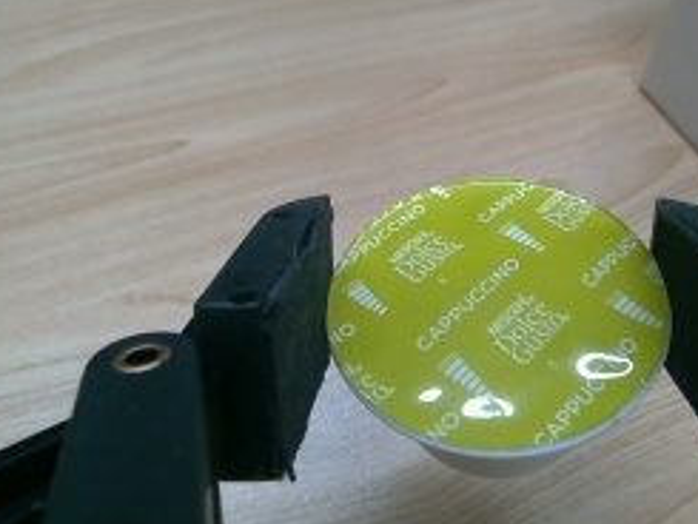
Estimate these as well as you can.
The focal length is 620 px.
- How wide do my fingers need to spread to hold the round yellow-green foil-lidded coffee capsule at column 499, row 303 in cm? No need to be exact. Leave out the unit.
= 5
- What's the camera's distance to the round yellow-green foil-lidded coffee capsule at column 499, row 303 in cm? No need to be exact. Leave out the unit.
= 9
